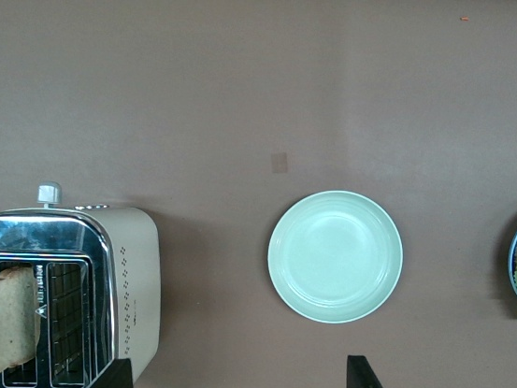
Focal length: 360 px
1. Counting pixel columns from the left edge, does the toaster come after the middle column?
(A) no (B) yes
(A)
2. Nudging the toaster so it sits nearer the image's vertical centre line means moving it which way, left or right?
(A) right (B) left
(A)
